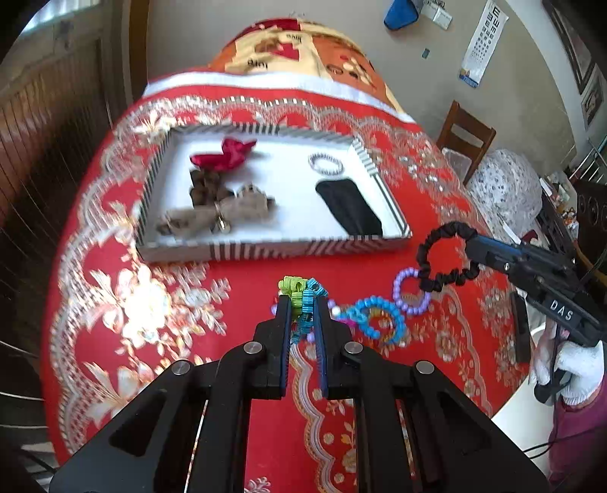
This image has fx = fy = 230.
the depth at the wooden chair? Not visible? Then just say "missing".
919 millimeters.
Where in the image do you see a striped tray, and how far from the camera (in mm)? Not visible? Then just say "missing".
[266, 249], 237 millimeters
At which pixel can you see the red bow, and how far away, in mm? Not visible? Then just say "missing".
[223, 157], 285 millimeters
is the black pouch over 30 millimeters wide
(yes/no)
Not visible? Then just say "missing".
Yes.
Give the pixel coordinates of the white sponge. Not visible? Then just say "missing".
missing
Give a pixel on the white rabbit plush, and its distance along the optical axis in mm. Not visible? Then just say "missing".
missing
